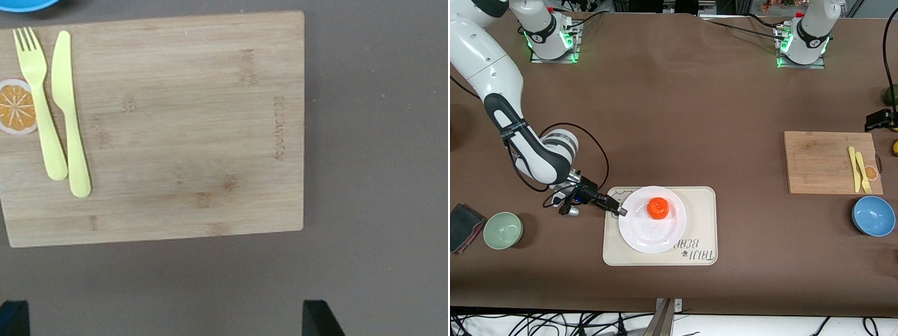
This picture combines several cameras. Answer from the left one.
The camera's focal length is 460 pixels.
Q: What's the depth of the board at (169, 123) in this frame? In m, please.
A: approximately 0.473 m
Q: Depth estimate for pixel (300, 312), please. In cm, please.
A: approximately 58.2 cm
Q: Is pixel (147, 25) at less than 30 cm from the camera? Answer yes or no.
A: no
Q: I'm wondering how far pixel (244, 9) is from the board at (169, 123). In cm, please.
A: approximately 13.8 cm
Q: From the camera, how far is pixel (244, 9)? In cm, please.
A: approximately 45.3 cm
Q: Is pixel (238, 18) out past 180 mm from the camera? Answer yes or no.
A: yes
